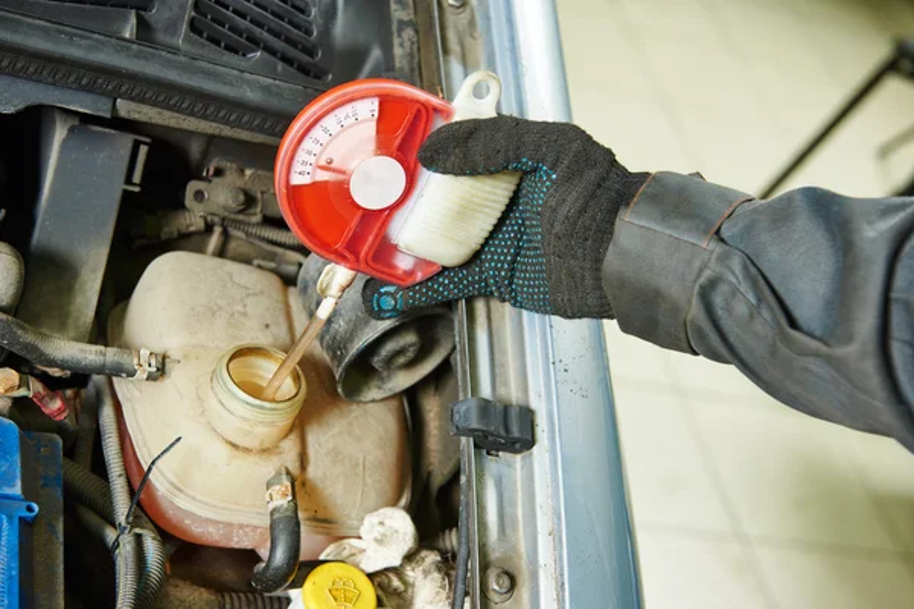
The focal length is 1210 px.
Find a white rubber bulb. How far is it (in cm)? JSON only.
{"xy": [462, 195], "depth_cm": 80.0}
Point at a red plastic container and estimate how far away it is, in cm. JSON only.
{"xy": [358, 174], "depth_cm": 77.6}
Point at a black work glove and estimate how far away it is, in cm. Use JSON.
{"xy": [533, 220], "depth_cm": 82.1}
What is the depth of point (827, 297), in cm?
69.2
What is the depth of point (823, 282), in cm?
69.3
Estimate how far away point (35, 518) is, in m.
0.740
